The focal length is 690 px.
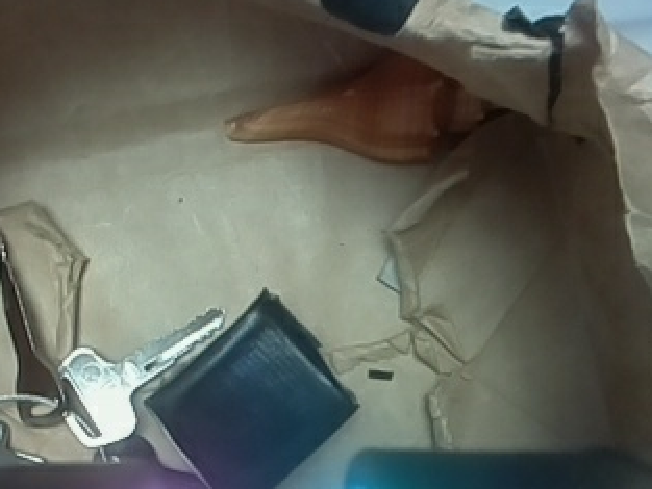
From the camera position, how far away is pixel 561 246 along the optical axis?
220 millimetres

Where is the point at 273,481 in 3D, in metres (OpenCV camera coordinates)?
(-0.014, 0.066, 0.188)

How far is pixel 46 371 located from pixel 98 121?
0.257ft

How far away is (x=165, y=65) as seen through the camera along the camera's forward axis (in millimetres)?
201

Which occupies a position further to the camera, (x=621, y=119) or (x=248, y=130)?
(x=248, y=130)

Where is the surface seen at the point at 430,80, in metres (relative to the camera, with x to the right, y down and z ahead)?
(0.028, -0.045, 0.193)

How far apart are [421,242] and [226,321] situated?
0.212 feet

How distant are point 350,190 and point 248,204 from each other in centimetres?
3.2

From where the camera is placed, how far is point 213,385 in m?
0.19

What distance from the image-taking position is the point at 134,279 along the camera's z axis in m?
0.21

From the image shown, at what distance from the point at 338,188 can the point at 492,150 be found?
0.157ft

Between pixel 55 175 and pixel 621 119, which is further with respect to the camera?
pixel 55 175

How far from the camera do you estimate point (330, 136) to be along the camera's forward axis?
0.687ft

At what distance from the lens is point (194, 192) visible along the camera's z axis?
0.21 metres

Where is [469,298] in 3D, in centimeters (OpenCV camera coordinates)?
(4.4, 1.7, 21.7)

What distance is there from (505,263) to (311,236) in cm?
6.0

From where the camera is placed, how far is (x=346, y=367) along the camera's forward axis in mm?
213

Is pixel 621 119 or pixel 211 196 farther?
pixel 211 196

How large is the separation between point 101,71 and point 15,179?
4.4 centimetres

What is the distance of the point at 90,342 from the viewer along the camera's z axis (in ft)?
0.67

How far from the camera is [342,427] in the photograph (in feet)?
0.69
